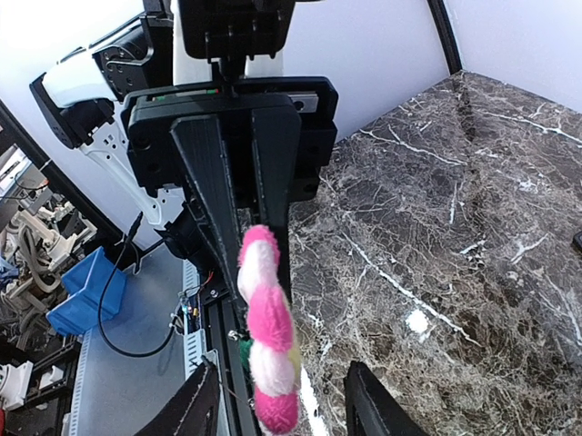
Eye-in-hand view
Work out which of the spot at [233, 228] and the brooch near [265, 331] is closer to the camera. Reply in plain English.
the brooch near [265, 331]
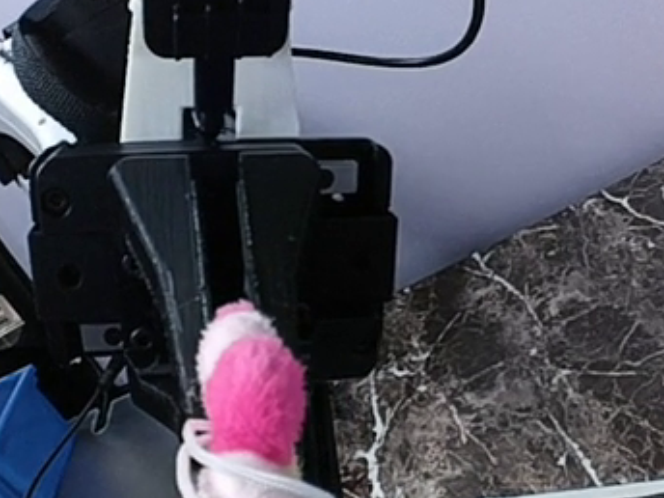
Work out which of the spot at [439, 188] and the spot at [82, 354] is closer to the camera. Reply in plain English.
the spot at [82, 354]
